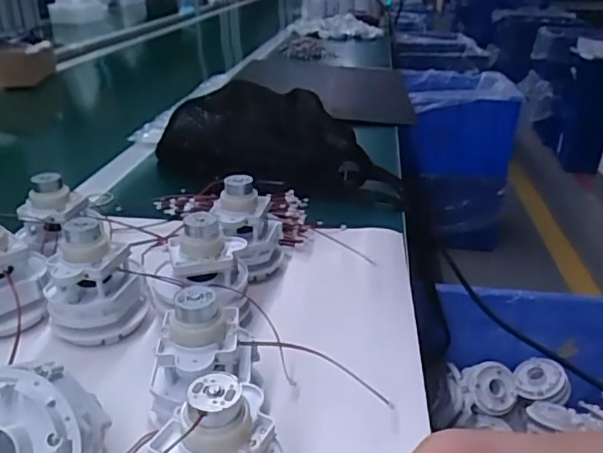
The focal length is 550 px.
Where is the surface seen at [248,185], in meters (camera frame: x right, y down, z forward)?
(-0.044, -0.034, 0.458)

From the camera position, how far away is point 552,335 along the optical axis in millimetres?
819

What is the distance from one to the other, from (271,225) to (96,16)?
88.02 inches

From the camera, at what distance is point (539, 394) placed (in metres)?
0.771

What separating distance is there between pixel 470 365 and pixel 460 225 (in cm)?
135.3

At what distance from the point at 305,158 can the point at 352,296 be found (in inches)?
7.90

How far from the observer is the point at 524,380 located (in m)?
0.791

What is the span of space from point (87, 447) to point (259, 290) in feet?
0.774

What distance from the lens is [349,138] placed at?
645 mm

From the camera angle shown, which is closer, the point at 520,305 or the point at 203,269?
the point at 203,269

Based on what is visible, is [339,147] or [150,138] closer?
[339,147]

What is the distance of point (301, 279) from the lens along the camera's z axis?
508 millimetres

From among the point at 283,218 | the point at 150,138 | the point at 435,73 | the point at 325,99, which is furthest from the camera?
the point at 435,73

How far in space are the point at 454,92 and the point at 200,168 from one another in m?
1.720

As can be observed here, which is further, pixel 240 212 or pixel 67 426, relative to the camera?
pixel 240 212

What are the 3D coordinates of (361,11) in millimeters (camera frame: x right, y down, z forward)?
(279, -996, 2549)

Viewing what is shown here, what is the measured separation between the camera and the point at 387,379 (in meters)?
0.459

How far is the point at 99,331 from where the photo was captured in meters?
0.389

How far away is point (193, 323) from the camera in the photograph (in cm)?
29.9

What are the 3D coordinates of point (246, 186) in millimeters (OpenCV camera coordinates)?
(-46, -34, 457)

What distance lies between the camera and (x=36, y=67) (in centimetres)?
119.4

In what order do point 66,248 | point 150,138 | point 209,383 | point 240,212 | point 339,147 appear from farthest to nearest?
point 150,138, point 339,147, point 240,212, point 66,248, point 209,383

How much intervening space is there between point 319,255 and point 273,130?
0.606ft
